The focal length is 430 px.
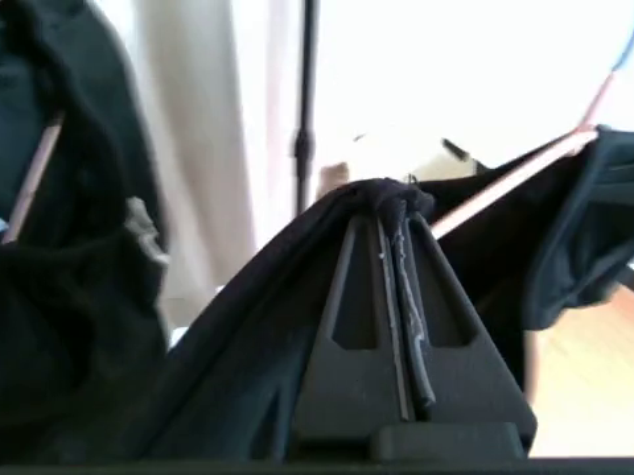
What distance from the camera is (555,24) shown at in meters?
1.28

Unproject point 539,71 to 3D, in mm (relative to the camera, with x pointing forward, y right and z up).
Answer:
(1399, 765, 571)

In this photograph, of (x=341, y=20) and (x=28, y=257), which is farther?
(x=341, y=20)

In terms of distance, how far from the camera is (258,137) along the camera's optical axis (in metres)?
0.93

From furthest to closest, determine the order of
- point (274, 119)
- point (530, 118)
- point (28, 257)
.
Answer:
point (530, 118)
point (274, 119)
point (28, 257)

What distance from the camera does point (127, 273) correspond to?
0.49 meters

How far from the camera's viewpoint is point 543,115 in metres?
1.46

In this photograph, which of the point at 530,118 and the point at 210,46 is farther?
the point at 530,118

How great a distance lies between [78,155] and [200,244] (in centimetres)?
70.0

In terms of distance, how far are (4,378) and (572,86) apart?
5.227 ft

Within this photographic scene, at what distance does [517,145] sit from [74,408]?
1.64 meters

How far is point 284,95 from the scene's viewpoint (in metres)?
0.89

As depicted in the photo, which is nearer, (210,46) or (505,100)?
(210,46)

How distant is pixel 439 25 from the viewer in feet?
3.37

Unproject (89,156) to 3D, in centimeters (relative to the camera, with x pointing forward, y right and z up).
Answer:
(40.9, -20.8, 7.5)

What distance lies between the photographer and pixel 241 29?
0.70m

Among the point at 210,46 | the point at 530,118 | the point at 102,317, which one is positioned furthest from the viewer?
the point at 530,118

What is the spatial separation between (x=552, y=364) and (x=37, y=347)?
4.709ft

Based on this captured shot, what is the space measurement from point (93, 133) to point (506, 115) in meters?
1.54

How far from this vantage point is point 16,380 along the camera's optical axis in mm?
307

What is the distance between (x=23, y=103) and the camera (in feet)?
1.29

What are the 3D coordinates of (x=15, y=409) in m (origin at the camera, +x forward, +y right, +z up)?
(0.306, -0.204, -0.117)

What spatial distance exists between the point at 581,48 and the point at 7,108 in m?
1.47
